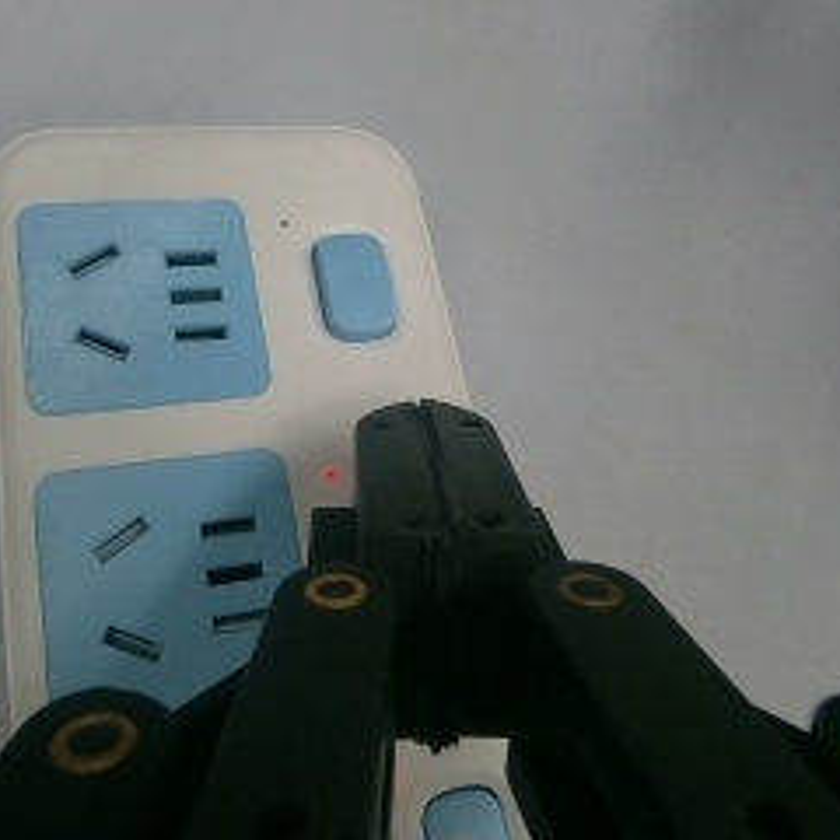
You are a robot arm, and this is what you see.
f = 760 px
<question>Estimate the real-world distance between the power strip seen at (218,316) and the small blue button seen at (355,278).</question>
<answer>0.9 inches</answer>
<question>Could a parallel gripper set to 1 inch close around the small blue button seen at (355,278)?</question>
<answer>Yes</answer>
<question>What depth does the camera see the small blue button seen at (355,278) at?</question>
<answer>4.8 inches</answer>
